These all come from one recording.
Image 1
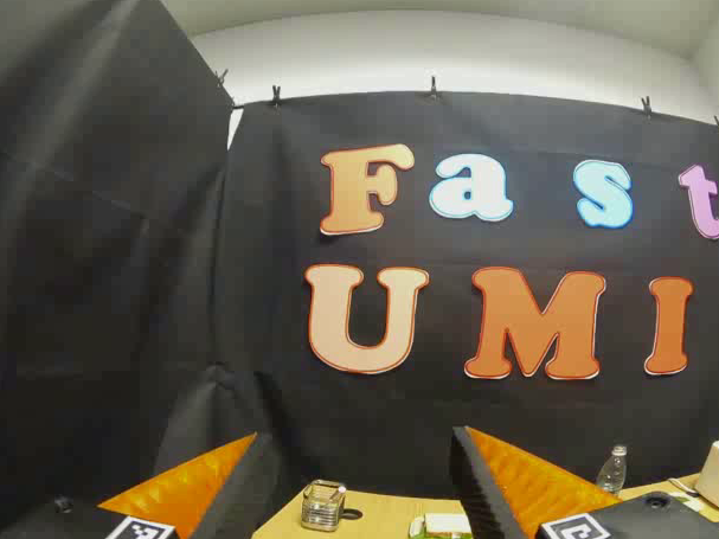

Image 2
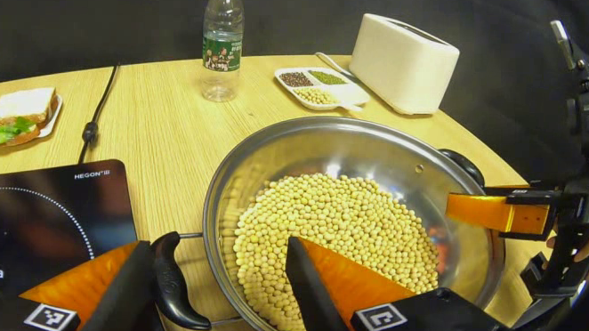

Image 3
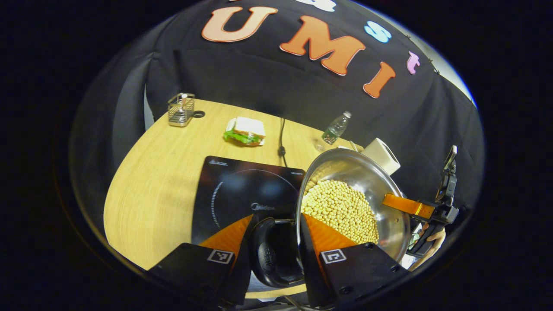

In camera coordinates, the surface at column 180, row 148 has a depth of 310 mm.
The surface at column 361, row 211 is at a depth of 209 mm.
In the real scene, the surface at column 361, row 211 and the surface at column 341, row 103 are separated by 559 mm, point to point.
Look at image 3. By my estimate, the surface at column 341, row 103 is 558 mm from the camera.
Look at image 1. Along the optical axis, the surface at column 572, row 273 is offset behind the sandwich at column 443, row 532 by 302 mm.
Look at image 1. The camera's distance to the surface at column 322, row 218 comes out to 1107 mm.
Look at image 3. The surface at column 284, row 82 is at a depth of 507 mm.
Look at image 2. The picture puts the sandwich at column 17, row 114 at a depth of 243 mm.
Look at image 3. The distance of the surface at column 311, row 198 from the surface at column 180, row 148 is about 349 mm.
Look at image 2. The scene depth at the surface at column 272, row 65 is 606 mm.
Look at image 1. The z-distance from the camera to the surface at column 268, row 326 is 1077 mm.
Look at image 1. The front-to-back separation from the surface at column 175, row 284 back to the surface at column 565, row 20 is 695 mm.
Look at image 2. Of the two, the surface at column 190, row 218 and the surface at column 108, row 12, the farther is the surface at column 108, row 12.
